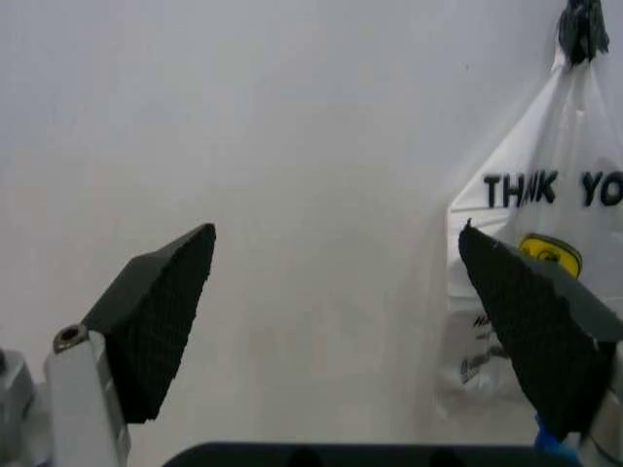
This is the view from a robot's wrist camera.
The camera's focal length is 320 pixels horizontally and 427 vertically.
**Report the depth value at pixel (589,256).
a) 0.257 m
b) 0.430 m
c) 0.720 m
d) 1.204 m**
b) 0.430 m

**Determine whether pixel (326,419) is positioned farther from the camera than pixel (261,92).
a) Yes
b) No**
a) Yes

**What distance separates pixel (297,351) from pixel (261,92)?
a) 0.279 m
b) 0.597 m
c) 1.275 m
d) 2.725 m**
a) 0.279 m

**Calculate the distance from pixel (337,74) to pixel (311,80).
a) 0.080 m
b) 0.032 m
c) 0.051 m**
b) 0.032 m

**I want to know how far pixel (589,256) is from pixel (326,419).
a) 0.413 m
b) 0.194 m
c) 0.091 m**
a) 0.413 m

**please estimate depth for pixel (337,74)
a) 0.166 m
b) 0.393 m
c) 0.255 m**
b) 0.393 m

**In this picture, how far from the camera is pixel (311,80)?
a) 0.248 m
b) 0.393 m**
b) 0.393 m

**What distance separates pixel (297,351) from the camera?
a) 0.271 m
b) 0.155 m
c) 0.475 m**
c) 0.475 m

